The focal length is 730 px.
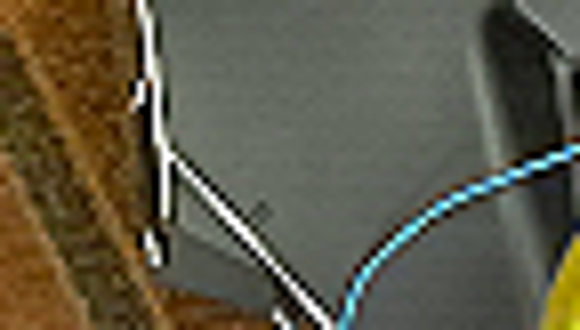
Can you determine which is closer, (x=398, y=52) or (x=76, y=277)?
(x=398, y=52)

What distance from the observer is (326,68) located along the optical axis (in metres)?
0.43

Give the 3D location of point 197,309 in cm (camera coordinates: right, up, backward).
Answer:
(-8.3, -13.3, -72.3)

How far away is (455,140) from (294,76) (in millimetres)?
102

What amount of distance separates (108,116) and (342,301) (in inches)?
14.67

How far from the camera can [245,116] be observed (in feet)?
1.40

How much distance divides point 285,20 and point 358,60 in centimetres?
4.9

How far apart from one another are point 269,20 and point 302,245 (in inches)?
5.25

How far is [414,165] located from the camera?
1.390ft

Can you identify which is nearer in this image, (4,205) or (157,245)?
(157,245)

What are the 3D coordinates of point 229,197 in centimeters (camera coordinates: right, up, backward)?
(-3.2, -1.7, -42.1)

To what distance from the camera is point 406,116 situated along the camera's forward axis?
0.43m

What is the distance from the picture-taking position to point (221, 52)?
432 millimetres

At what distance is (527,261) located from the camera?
0.41 m

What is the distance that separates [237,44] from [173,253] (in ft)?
0.40

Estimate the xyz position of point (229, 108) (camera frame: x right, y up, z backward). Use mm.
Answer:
(-33, 33, -428)

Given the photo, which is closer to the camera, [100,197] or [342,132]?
[342,132]

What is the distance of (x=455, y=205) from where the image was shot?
0.41m

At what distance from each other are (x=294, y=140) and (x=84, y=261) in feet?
1.15

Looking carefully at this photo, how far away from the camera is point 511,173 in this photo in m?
0.41

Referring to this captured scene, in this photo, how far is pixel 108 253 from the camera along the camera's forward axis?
711 mm
